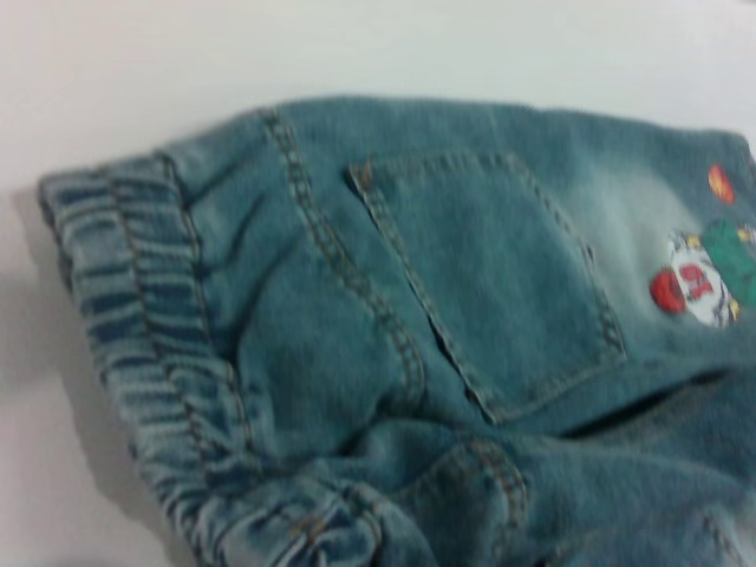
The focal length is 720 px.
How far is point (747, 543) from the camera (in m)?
0.297
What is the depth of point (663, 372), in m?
0.307
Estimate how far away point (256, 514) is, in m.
0.186
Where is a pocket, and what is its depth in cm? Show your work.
Pixel: (497, 262)
Opposite edges: (438, 154), (565, 390)
Apparent size = sqrt((565 - 438)**2 + (390 - 154)**2) = 268 px
True size ~ 11.2 cm
Distance = focal length * true size / apparent size = 720 * 11.2 / 268 = 30.1 cm
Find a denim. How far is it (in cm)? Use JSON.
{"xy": [397, 331], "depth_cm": 22.9}
